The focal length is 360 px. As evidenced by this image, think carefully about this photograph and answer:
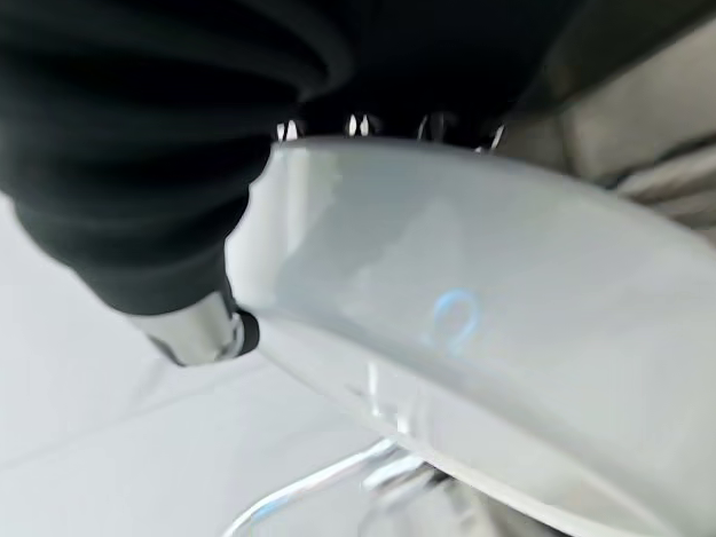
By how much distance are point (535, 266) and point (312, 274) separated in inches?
1.96

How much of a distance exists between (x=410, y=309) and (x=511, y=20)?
0.063 metres

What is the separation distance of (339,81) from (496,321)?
5.6cm

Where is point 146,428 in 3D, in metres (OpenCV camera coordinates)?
(-0.235, 0.178, 0.385)

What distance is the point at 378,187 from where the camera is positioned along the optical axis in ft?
0.268

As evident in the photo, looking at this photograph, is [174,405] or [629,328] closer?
[629,328]

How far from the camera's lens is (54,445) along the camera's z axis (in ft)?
1.176

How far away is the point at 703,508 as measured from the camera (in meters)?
0.073

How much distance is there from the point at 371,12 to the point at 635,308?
7.6cm

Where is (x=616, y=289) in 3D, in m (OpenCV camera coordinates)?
(0.048, 0.004, 0.069)

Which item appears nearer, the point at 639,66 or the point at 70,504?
the point at 639,66

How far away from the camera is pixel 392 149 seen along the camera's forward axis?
80 millimetres

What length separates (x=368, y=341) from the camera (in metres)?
0.085

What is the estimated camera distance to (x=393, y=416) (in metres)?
0.160

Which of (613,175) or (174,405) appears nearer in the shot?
(613,175)

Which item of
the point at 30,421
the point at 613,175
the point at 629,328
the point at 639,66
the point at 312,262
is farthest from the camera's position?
the point at 30,421

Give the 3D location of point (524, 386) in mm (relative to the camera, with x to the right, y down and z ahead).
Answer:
(34, 24, 74)

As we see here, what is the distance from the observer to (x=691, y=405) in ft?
0.229

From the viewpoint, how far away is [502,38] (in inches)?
3.24

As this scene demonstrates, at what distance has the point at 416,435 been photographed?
157 millimetres

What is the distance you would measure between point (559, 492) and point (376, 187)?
4.32 inches

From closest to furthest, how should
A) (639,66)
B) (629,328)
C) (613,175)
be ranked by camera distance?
(629,328) → (639,66) → (613,175)

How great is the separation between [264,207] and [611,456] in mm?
95
